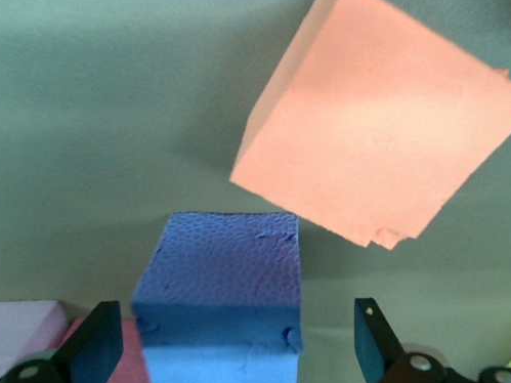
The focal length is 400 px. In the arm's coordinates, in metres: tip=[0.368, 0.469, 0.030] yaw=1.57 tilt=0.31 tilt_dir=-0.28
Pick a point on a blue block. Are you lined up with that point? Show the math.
Blue block: pixel (216, 299)
Going straight down, the gripper lands at: (239, 304)
Offset right in the image ≈ -0.004 m
Offset up in the image ≈ 0.022 m
Image right, in the arm's axes = (cos(yaw), sin(yaw)) = (cos(1.57), sin(1.57)) = (0.001, 1.000)
Image up, in the arm's axes = (-sin(yaw), cos(yaw)) = (-1.000, 0.001)
Move = offset right · image right + offset up · image up = -0.004 · (0.001, 1.000) + 0.022 · (-1.000, 0.001) = (-0.022, -0.004) m
Target = tip + move = (0.368, 0.469) + (-0.022, -0.004) = (0.346, 0.465) m
Distance to move = √((-0.022)² + (-0.004)²) = 0.022 m
Lined up (within 0.02 m)? 0.022 ≥ 0.02, so no
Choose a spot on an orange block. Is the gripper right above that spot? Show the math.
Orange block: pixel (376, 117)
Going straight down, the gripper lands at: (239, 304)
Offset right in the image ≈ 0.042 m
Offset up in the image ≈ 0.088 m
Image right, in the arm's axes = (cos(yaw), sin(yaw)) = (cos(1.57), sin(1.57)) = (0.001, 1.000)
Image up, in the arm's axes = (-sin(yaw), cos(yaw)) = (-1.000, 0.001)
Move = offset right · image right + offset up · image up = 0.042 · (0.001, 1.000) + 0.088 · (-1.000, 0.001) = (-0.088, 0.042) m
Target = tip + move = (0.368, 0.469) + (-0.088, 0.042) = (0.280, 0.511) m
Distance to move = √((-0.088)² + 0.042²) = 0.098 m
Lined up (within 0.02 m)? 0.098 ≥ 0.02, so no
